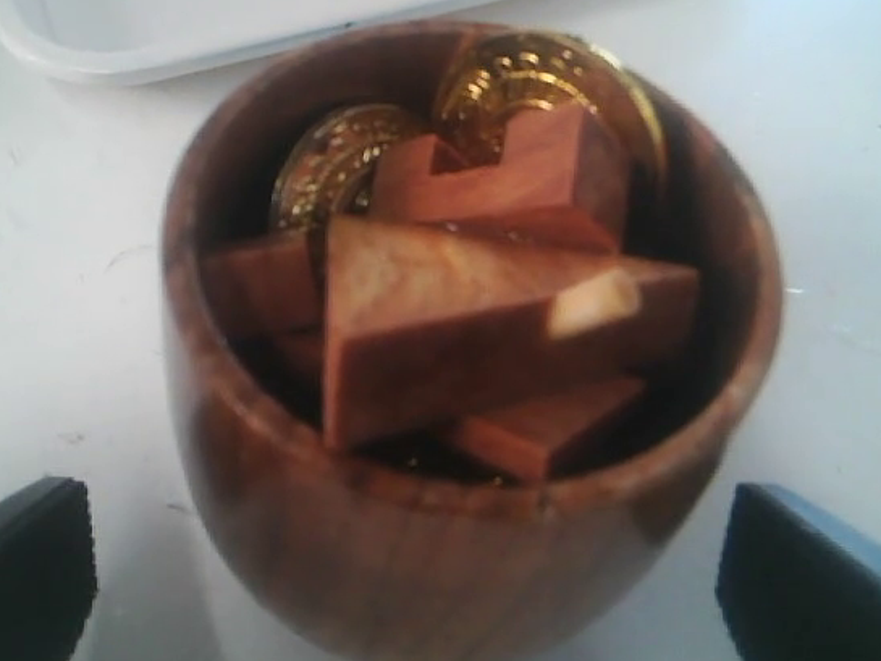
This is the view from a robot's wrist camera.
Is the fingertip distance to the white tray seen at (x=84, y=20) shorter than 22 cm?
yes
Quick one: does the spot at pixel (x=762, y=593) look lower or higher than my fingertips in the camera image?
lower
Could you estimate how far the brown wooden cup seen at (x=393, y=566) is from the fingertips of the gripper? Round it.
about 5 cm
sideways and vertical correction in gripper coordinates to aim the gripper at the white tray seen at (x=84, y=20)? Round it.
8 cm left; 7 cm up
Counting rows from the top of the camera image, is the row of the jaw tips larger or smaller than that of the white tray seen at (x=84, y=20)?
larger
